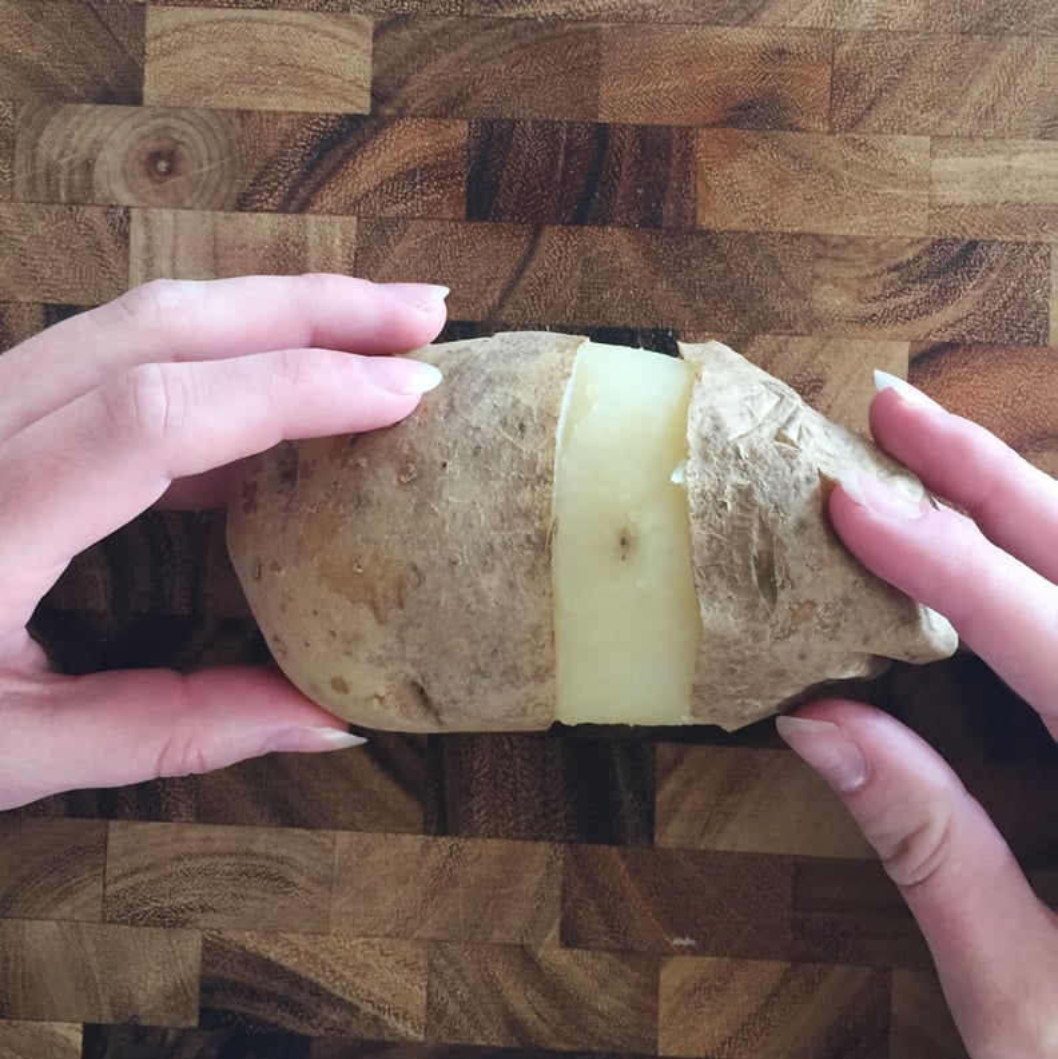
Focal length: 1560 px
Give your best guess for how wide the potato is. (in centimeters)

About 6.9 centimeters.

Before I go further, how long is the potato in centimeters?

About 12.4 centimeters.

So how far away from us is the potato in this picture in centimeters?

About 27.7 centimeters.

